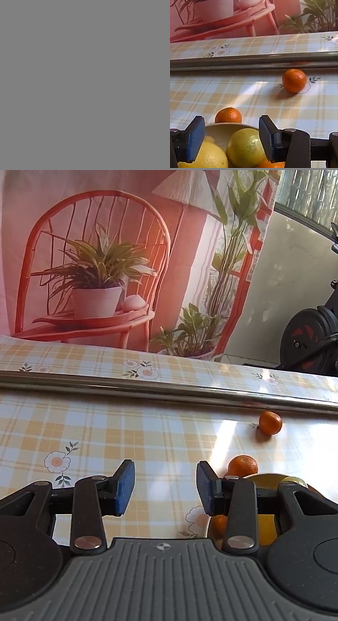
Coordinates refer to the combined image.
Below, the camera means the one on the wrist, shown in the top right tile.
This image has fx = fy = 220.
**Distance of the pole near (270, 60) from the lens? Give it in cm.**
about 38.3 cm

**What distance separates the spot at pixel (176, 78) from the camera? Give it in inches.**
about 17.8 in

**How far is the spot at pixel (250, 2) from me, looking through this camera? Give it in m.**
about 0.745 m

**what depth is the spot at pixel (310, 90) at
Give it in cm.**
about 33.6 cm

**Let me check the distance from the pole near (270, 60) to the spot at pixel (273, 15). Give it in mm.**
about 486 mm

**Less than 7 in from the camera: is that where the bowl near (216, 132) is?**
no

